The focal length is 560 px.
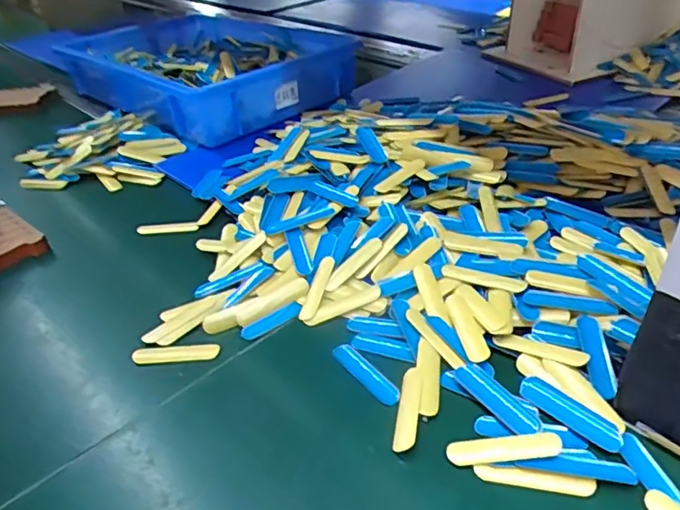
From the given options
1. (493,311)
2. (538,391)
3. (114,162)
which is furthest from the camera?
(114,162)

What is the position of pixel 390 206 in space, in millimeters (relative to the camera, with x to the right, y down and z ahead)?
(45, -44, 501)

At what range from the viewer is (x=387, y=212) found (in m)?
0.497

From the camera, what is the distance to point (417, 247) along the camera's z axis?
0.462m

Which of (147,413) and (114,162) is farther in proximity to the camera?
(114,162)

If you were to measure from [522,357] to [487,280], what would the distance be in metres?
0.077

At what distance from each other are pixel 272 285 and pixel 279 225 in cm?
7.3

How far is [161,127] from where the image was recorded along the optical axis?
0.748 metres

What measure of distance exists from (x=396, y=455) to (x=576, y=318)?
16.2 centimetres

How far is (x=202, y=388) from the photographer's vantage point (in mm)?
384

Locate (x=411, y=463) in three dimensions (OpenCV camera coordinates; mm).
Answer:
(42, 121, 324)

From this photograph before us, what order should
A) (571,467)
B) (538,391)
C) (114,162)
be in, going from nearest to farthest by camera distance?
(571,467), (538,391), (114,162)

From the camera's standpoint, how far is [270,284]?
45.7 cm

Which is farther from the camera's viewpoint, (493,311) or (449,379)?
(493,311)

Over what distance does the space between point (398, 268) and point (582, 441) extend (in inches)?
7.35

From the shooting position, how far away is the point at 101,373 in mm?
415

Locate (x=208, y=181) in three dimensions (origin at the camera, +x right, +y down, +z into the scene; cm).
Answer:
(-15.0, -8.4, 63.3)

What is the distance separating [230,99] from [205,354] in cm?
42.3

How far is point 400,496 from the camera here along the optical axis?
308 mm

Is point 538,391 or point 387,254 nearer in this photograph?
point 538,391

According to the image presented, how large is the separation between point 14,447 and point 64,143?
1.595ft

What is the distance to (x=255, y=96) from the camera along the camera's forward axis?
2.457 feet

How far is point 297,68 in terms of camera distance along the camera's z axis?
76.4 centimetres
